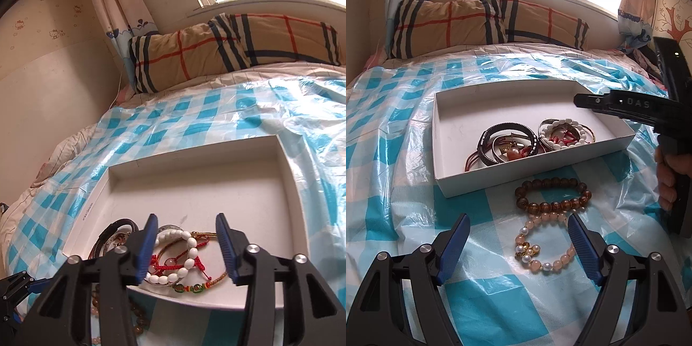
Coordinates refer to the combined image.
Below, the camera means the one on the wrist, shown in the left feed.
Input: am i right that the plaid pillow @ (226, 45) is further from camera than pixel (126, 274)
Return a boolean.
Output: True
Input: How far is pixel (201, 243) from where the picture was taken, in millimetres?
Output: Roughly 154 millimetres.
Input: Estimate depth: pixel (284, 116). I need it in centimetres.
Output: Somewhere near 24.2 centimetres.
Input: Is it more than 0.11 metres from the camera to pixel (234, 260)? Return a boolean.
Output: False
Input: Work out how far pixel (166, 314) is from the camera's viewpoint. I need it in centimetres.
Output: Looks like 11.3 centimetres.
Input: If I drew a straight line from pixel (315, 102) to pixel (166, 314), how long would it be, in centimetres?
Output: 48.2 centimetres or so.
